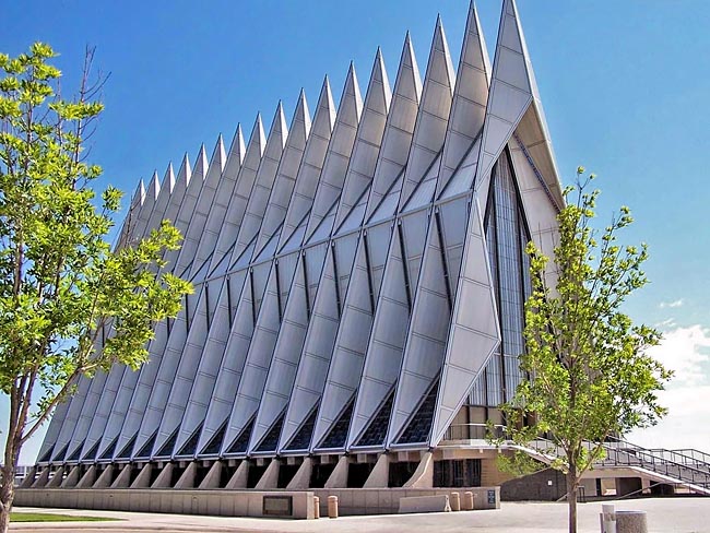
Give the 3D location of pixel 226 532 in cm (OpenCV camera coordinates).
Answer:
(-342, 708, 1988)

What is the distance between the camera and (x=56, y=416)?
64750 mm

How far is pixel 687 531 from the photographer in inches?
674

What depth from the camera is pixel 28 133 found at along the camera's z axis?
12.9 metres

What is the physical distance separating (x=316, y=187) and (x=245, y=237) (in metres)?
7.08

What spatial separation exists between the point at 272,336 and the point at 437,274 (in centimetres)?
1345

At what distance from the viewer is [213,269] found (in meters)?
53.1

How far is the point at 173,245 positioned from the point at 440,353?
22.4 m

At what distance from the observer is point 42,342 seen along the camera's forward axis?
12227 mm

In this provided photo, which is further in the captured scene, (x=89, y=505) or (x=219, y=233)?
(x=219, y=233)

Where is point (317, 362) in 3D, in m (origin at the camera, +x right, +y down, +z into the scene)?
(-2.00, 5.08, 39.66)

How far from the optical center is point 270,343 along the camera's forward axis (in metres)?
44.7

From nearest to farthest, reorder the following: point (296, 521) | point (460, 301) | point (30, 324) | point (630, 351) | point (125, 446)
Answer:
point (30, 324) < point (630, 351) < point (296, 521) < point (460, 301) < point (125, 446)

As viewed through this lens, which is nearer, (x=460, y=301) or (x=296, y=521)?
(x=296, y=521)

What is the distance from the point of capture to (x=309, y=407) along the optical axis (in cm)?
3894

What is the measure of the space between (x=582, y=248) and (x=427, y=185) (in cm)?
2210

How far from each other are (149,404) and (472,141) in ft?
94.5

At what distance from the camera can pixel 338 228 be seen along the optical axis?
4275 centimetres

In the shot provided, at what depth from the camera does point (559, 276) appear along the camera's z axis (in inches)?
700

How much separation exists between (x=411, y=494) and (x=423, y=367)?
7409 mm

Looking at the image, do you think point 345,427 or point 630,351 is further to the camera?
point 345,427

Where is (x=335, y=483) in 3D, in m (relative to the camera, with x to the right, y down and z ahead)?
(-0.82, 9.31, 32.06)

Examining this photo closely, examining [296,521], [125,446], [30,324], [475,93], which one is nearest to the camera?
[30,324]
